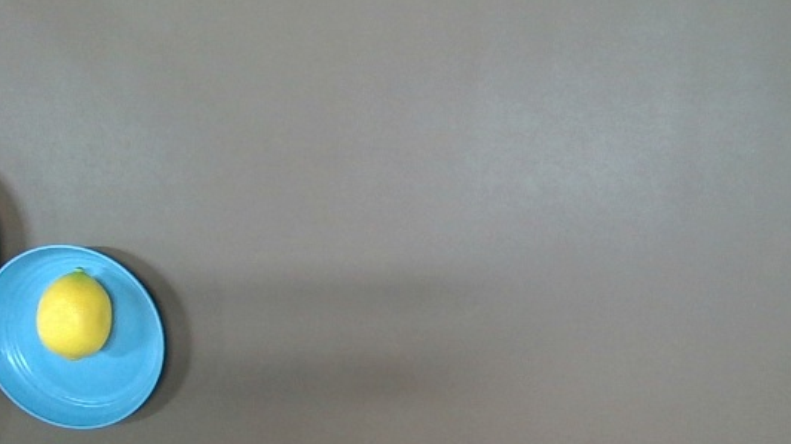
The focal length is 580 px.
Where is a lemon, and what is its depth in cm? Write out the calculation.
Position in the image: (76, 314)
Edges: (46, 288), (103, 345)
Apparent size = sqrt((103 - 46)^2 + (345 - 288)^2) = 81 px
Real size ≈ 7.6 cm
Distance from the camera = focal length * real size / apparent size = 580 * 7.6 / 81 = 54.4 cm
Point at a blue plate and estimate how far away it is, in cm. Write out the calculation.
Position in the image: (88, 392)
Edges: (72, 247), (72, 428)
Apparent size = 428 - 247 = 181 px
Real size ≈ 19.6 cm
Distance from the camera = focal length * real size / apparent size = 580 * 19.6 / 181 = 62.8 cm
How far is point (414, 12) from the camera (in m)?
0.55
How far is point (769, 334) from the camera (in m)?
0.59
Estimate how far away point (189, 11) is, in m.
0.56
